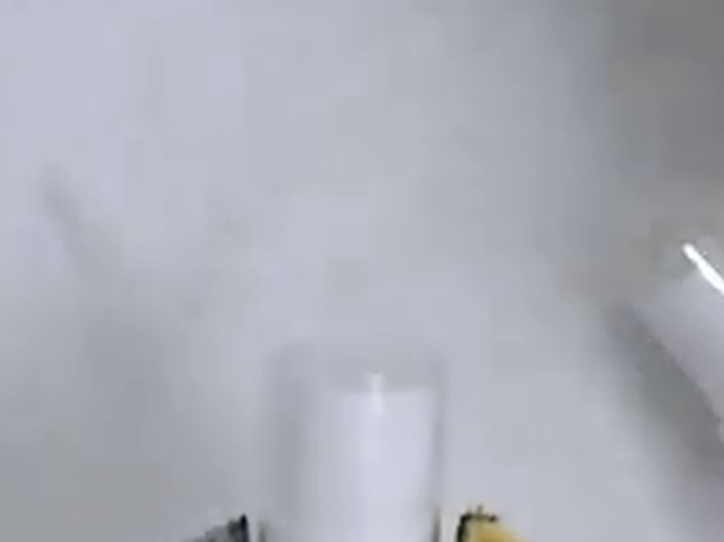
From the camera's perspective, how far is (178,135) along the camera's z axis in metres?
0.218

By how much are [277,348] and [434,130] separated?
0.157 feet

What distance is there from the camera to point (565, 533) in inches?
7.39

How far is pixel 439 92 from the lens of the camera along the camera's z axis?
20.7 centimetres

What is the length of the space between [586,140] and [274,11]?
0.207 feet

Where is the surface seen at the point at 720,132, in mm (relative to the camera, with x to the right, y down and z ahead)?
(60, -23, 194)

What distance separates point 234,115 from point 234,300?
1.36 inches

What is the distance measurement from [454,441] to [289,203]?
0.053 meters

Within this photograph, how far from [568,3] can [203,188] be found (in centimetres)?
7.3

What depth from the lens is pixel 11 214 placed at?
0.733ft

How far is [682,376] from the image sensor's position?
0.187 m

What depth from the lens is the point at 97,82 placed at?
0.734 ft

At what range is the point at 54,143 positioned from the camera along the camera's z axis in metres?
0.224

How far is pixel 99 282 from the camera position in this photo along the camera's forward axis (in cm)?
21.6

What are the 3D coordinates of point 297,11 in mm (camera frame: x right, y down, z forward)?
(-12, -47, 216)

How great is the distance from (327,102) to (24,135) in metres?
0.061

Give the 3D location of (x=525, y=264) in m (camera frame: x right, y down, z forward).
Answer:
(0.028, -0.001, 0.198)

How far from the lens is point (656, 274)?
0.192 meters
